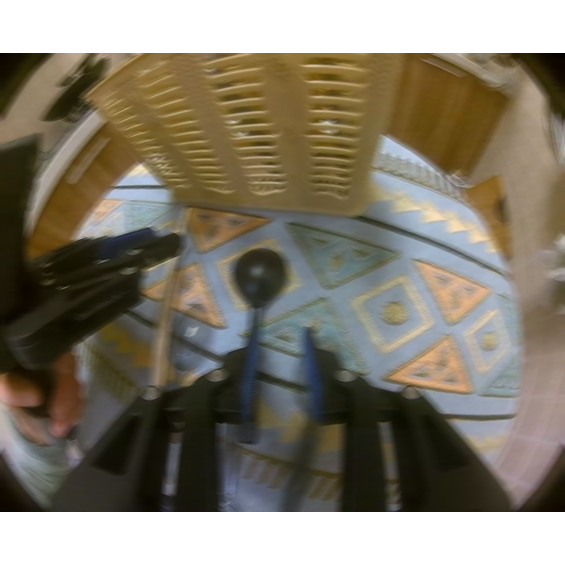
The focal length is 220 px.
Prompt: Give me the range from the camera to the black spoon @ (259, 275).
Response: 14.8 cm

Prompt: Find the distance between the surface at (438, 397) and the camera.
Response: 11.3 cm

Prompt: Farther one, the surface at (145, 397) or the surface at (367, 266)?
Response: the surface at (367, 266)

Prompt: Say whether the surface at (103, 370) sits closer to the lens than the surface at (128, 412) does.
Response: nope

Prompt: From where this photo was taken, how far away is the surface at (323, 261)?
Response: 15.4 cm

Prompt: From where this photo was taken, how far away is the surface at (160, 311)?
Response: 15.8 cm

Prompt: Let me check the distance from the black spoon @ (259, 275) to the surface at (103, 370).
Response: 19.4 cm

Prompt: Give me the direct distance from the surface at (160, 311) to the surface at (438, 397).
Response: 22.9 cm

